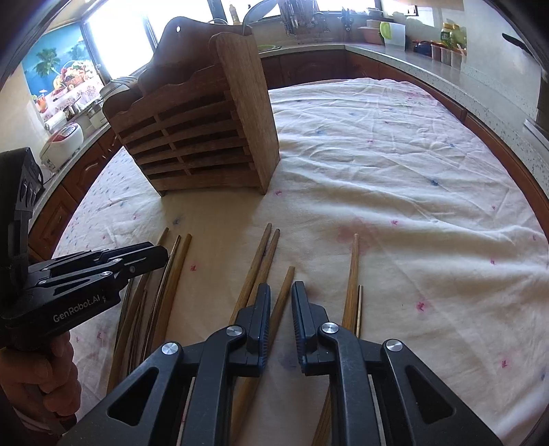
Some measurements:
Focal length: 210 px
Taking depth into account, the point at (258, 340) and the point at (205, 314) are 69 millimeters apart.
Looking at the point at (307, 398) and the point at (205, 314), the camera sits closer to the point at (307, 398).
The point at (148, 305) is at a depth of 138 millimeters.
